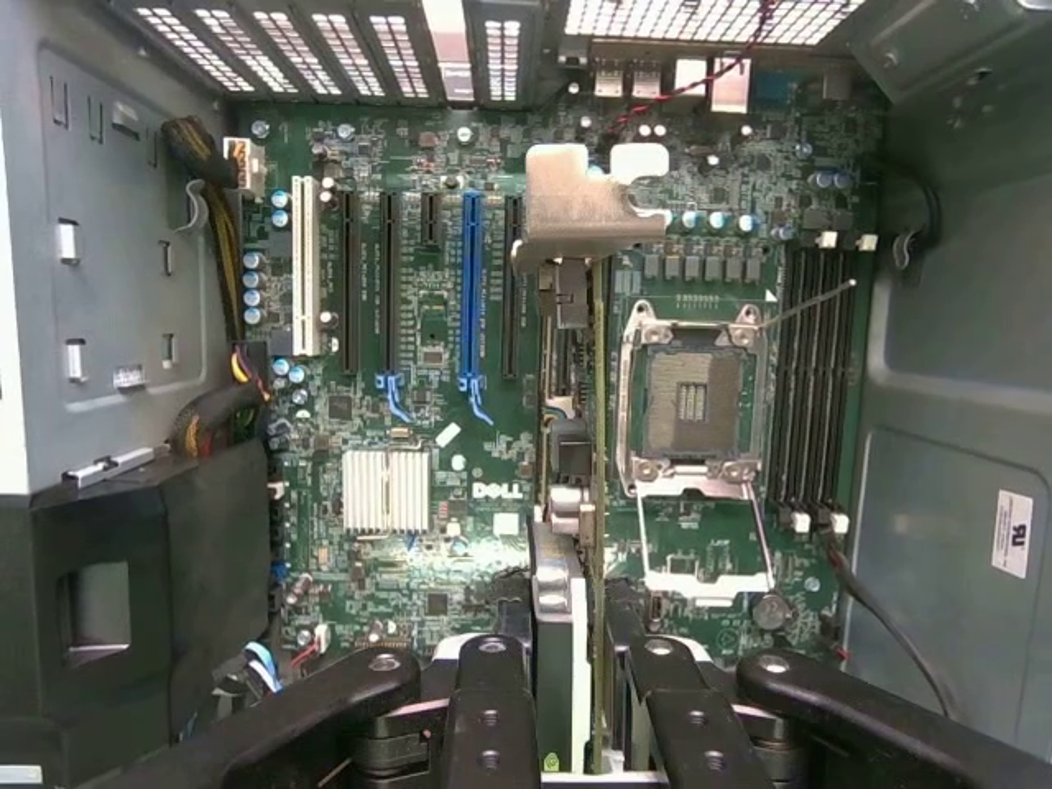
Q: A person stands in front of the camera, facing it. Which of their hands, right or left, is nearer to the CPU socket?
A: left
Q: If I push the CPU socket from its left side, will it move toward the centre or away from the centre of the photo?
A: away from the centre
